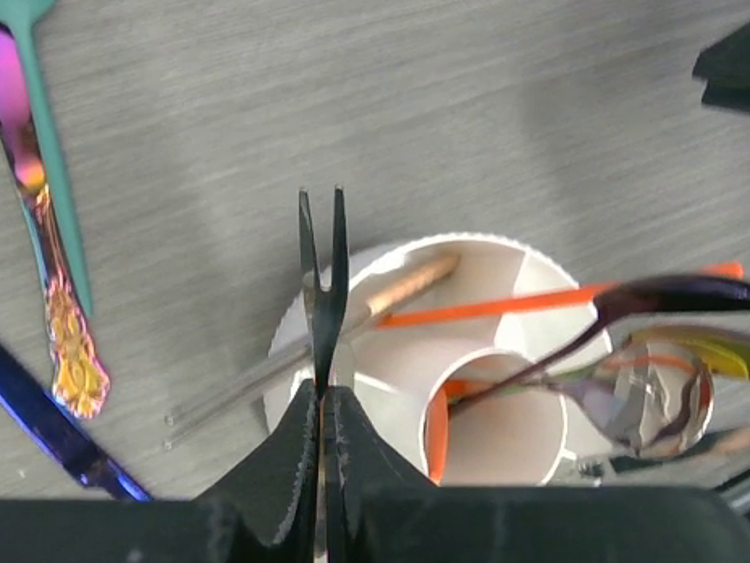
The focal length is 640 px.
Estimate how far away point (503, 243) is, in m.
0.259
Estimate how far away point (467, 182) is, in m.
0.354
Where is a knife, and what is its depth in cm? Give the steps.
Position in the image: (13, 387)
Edges: (14, 419), (44, 390)
Size in pixels = sqrt((44 - 14)^2 + (419 - 390)^2) = 42 px
True size ≈ 1.9 cm
Depth = focal length * true size / size in pixels = 640 * 1.9 / 42 = 29.0 cm
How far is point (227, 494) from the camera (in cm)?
8.6
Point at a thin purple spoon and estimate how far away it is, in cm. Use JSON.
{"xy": [682, 293], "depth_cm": 16.5}
